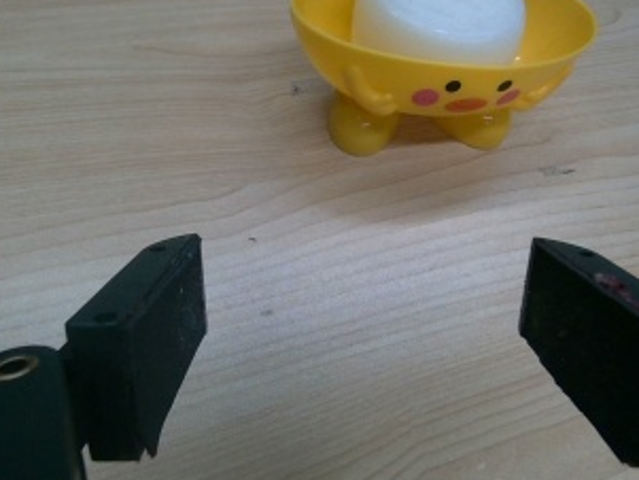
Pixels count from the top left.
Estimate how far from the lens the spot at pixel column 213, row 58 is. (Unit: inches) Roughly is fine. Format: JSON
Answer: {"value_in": 9}
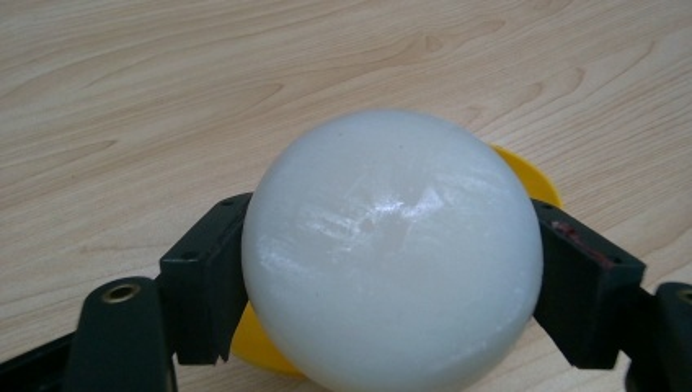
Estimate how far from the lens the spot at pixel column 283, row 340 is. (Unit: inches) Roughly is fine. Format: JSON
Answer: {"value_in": 3}
